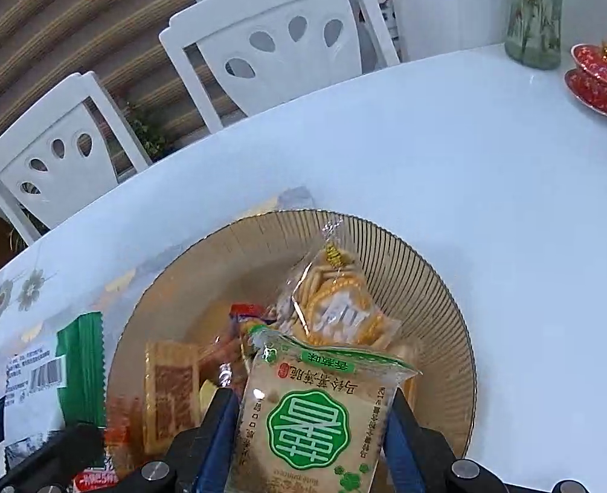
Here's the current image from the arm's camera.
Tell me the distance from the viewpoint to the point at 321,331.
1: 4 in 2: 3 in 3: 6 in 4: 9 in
4

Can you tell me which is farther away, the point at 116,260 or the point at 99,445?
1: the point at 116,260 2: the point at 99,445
1

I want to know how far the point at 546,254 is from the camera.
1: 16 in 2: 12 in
2

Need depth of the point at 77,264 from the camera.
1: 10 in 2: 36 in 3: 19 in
3

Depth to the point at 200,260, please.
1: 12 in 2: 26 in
1

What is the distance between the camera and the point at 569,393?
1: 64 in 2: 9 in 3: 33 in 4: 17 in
2

